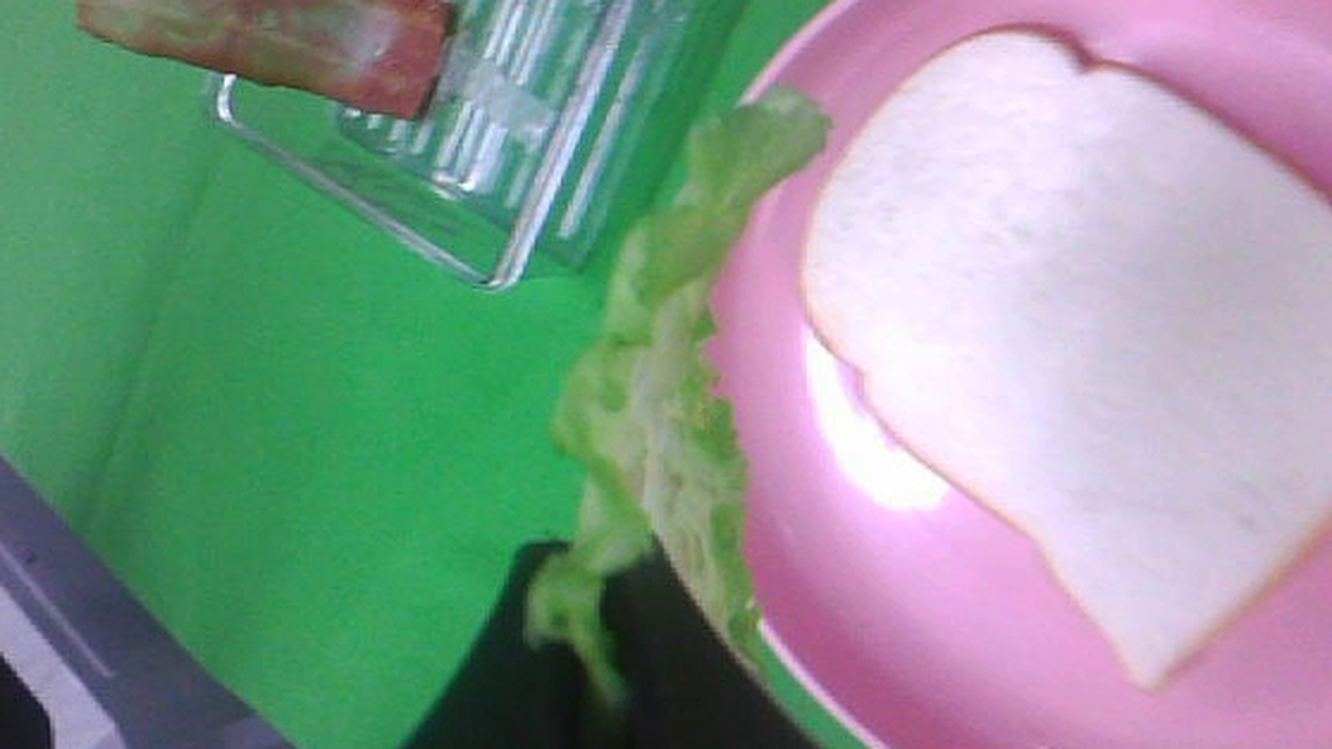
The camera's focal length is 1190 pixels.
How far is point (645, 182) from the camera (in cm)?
35.8
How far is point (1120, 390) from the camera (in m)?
0.263
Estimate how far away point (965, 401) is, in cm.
27.9
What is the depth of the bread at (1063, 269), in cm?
26.0
